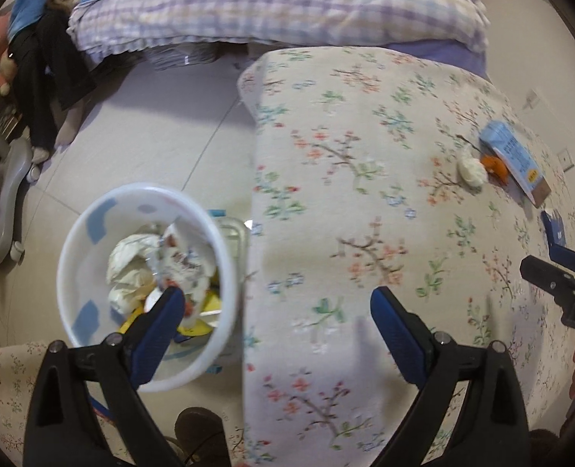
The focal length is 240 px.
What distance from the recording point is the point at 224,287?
163 millimetres

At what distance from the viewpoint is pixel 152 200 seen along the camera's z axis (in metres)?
0.196

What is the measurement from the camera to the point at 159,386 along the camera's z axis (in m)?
0.132

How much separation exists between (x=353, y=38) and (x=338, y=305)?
401 mm

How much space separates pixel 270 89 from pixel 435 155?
0.180 m

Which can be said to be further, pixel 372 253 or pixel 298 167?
pixel 298 167

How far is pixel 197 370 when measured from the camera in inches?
5.57

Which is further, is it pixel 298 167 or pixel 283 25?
pixel 283 25

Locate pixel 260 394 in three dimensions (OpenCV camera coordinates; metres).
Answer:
(-0.017, 0.111, 0.134)

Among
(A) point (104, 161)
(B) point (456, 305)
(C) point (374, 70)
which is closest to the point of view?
(B) point (456, 305)

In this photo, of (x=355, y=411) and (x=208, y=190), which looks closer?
(x=355, y=411)

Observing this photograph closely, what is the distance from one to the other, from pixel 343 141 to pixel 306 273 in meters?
0.115

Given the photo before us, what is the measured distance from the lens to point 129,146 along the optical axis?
0.532 metres

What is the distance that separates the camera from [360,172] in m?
0.178

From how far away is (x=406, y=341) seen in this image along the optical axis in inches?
2.98

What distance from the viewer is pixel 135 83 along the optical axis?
620 mm

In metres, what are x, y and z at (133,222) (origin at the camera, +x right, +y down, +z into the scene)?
(-0.172, -0.011, 0.223)

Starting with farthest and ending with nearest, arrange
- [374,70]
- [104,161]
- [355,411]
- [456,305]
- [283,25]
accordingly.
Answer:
[104,161]
[283,25]
[374,70]
[456,305]
[355,411]

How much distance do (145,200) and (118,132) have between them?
1.966 feet

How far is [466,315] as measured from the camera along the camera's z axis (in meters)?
0.147

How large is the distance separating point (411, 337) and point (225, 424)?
0.490m

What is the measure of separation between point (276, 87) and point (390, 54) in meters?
0.171

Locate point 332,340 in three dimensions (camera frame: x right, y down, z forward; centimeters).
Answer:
(3.0, 7.1, 14.3)
